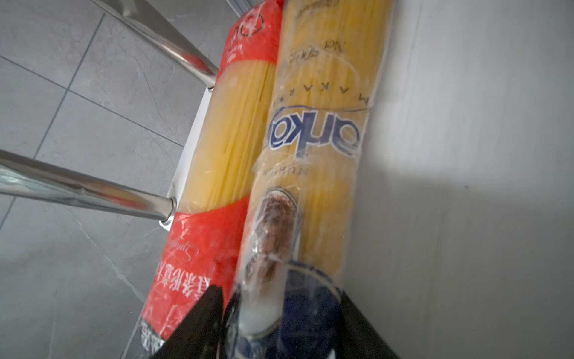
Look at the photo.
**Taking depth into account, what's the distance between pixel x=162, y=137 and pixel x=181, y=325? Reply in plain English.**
They're about 354 mm apart.

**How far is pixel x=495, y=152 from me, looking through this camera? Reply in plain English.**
Depth: 82 mm.

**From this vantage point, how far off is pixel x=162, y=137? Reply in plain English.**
It's roughly 358 mm from the lens.

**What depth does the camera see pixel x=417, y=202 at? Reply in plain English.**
About 93 mm.

